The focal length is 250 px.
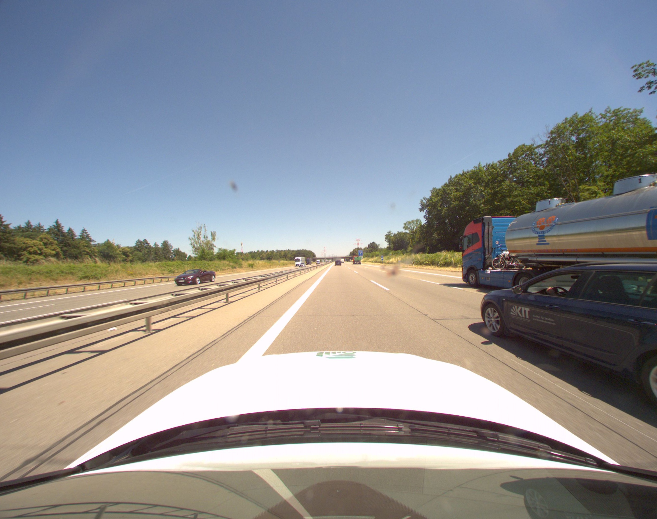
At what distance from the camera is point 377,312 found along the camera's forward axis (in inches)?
282

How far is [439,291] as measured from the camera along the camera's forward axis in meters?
11.3

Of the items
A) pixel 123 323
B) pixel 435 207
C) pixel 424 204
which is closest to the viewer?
pixel 123 323

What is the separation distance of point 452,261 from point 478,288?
23.5 m

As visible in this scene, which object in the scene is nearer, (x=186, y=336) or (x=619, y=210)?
(x=186, y=336)

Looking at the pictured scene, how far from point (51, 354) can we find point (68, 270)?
29.1m

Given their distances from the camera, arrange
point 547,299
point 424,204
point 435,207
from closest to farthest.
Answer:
point 547,299 → point 435,207 → point 424,204

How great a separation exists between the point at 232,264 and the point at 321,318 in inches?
2341

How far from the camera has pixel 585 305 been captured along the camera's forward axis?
3160mm

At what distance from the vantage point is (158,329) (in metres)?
5.74

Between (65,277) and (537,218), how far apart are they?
35.5 metres

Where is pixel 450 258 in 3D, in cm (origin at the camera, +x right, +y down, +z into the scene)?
(1656, 3, 3470)

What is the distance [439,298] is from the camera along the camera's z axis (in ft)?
31.3

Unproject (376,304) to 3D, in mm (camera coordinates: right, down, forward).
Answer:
(1478, 1559, 8324)

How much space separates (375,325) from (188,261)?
159 ft

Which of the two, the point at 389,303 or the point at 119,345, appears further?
the point at 389,303

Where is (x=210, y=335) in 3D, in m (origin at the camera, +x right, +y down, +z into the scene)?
(-2.56, 1.59, 5.12)

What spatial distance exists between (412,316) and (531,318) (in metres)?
2.82

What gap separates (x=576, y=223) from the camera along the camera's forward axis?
763 centimetres

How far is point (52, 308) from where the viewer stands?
438 inches

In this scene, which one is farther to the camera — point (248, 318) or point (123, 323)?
point (248, 318)

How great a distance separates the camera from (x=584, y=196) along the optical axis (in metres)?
8.42

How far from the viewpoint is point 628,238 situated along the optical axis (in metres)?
6.42
